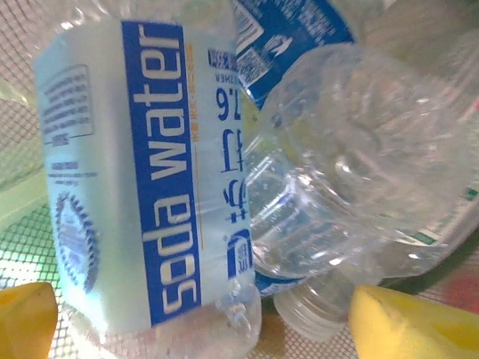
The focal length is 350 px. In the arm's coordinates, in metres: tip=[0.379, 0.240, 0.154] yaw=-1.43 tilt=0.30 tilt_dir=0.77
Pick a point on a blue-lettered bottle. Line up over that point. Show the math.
Blue-lettered bottle: at (138, 88)
Spot straight below the gripper: (205, 294)
Gap right in the image ≈ -0.017 m
Gap up in the image ≈ 0.056 m
Image right, in the arm's axes = (cos(yaw), sin(yaw)) = (cos(-1.43), sin(-1.43)) = (0.140, -0.990)
Image up, in the arm's axes = (-sin(yaw), cos(yaw)) = (0.990, 0.140)
Move = gap right × image right + gap up × image up = -0.017 × (0.140, -0.990) + 0.056 × (0.990, 0.140) = (0.053, 0.025) m
Goal = tip + move = (0.379, 0.240) + (0.053, 0.025) = (0.432, 0.265) m
Distance to move = √(0.053² + 0.025²) = 0.059 m
Already lined up (within 0.02 m)? 0.059 ≥ 0.02, so no
